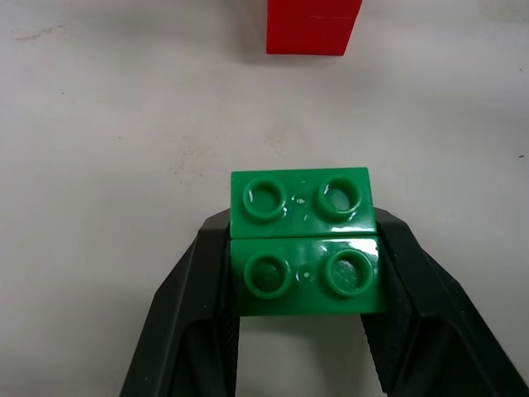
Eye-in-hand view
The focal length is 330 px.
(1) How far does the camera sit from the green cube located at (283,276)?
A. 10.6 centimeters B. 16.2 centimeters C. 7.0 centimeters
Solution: C.
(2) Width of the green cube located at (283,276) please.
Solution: 1.6 centimeters
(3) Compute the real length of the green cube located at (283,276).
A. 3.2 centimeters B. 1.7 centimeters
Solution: A.
